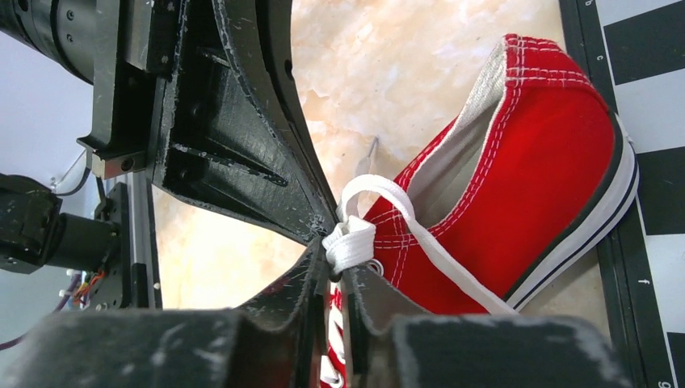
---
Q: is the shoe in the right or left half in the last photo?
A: right
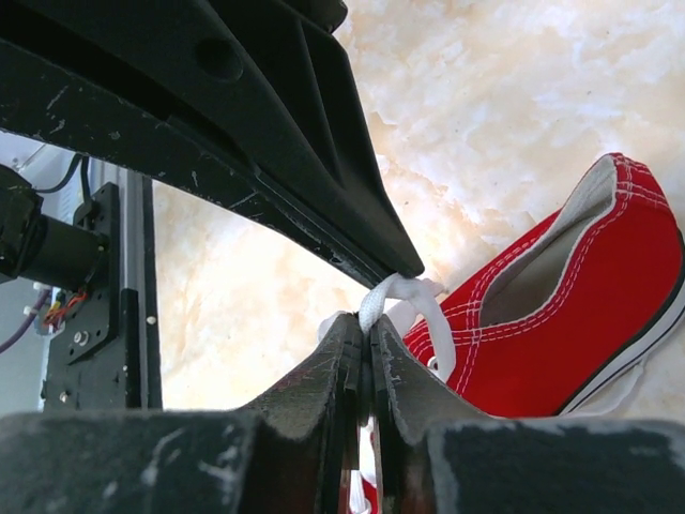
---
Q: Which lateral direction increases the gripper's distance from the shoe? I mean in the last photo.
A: left
